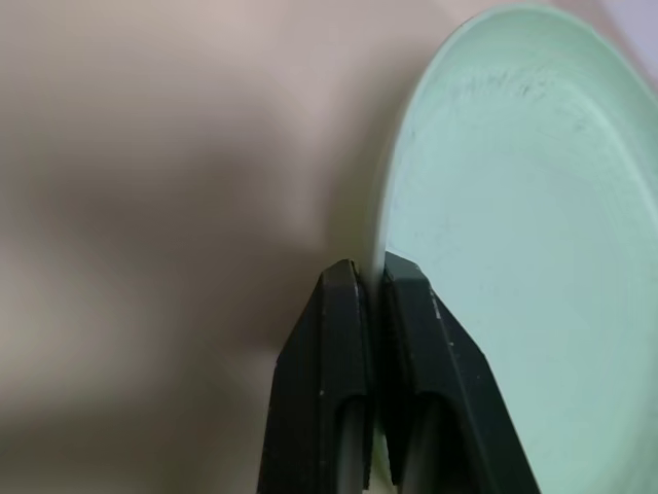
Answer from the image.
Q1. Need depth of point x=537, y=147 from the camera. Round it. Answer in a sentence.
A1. I'd say 16 centimetres.

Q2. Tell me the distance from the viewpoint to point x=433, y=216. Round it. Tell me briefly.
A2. 12 centimetres, roughly.

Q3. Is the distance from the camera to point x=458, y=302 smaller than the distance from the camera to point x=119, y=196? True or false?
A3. False

